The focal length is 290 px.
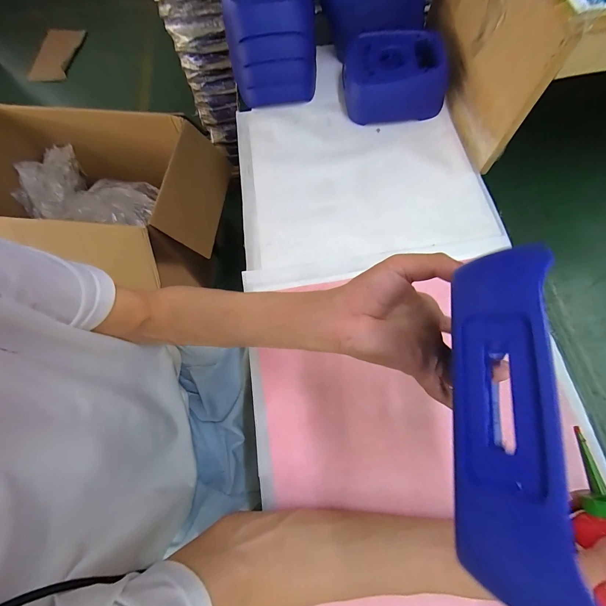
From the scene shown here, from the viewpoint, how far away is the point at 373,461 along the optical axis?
0.335 meters

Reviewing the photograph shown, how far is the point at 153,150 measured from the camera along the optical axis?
1.008 m

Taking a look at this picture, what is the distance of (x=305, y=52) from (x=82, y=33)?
2.265m

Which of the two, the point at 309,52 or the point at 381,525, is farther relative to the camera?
the point at 309,52

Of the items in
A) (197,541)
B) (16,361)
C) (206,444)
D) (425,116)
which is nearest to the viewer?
(16,361)

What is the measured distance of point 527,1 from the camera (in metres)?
0.362

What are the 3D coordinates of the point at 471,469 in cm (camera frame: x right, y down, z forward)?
(7.0, 6.9, 11.9)

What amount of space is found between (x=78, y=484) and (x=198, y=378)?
0.235 meters

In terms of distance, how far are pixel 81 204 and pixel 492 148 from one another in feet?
3.936

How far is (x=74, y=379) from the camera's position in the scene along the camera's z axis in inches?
10.41

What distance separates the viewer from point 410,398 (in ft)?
1.187

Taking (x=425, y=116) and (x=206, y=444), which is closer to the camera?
(x=206, y=444)

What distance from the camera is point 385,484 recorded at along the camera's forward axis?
32.2 cm

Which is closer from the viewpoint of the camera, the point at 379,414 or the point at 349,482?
the point at 349,482

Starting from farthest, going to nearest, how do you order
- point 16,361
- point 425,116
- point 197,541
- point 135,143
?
point 135,143 > point 425,116 > point 197,541 > point 16,361

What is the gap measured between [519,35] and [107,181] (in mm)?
1247

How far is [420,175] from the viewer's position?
19.16 inches

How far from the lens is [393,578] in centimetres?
27.1

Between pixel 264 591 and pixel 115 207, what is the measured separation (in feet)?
3.799

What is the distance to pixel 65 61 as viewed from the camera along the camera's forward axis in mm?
1840

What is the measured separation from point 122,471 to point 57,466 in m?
0.083

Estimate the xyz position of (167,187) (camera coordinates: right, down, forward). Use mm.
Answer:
(-426, -365, 903)

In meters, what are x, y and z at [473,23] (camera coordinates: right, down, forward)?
(0.277, -0.454, 0.466)
